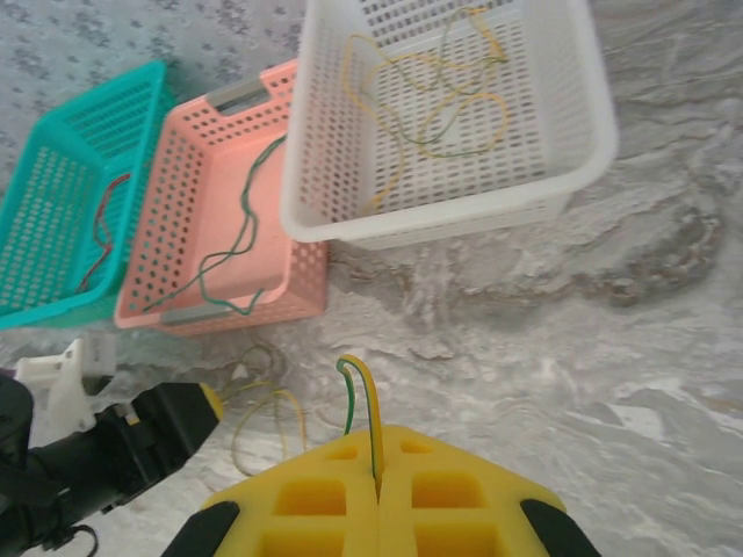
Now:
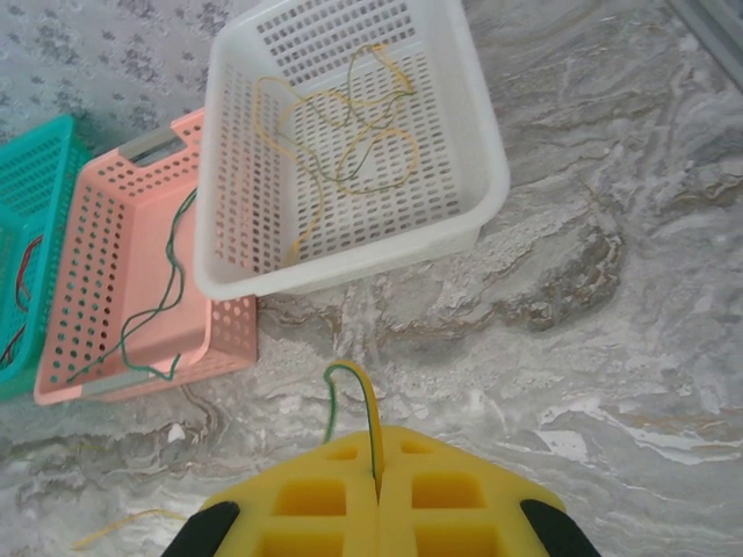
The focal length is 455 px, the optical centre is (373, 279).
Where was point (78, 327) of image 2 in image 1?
[155, 262]
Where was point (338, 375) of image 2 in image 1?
[406, 331]
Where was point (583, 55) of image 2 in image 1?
[696, 30]
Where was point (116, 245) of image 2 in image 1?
[193, 190]
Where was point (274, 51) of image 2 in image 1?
[367, 10]
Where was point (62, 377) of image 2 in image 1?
[139, 306]
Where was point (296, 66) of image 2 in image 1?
[386, 27]
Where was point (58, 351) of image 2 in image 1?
[137, 281]
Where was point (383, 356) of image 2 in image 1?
[454, 318]
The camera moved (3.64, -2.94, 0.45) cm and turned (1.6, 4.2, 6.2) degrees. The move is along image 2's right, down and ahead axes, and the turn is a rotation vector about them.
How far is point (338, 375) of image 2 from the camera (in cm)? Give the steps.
Same point in image 1: (406, 331)
Lens distortion: small
Corrected for the turn = (406, 331) rotated by (-1.6, -4.2, -6.2) degrees = (379, 342)
Disparity in x = 379 - 338 = 41 px
Pixels from centre = 379 - 373 = 6 px
Depth = (focal length * move right - pixels from centre * move ahead) / disparity = (455 * 3.64 - 6 * 0.45) / 41 = (1656.2 - 2.7) / 41 = 1653.5 / 41 = 40.3 cm
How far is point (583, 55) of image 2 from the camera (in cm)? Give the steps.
Same point in image 1: (696, 30)
Lens distortion: small
Corrected for the turn = (696, 30) rotated by (-1.6, -4.2, -6.2) degrees = (618, 27)
Disparity in x = 618 - 583 = 35 px
Pixels from centre = 618 - 373 = 245 px
Depth = (focal length * move right - pixels from centre * move ahead) / disparity = (455 * 3.64 - 245 * 0.45) / 35 = (1656.2 - 110.25) / 35 = 1545.95 / 35 = 44.2 cm
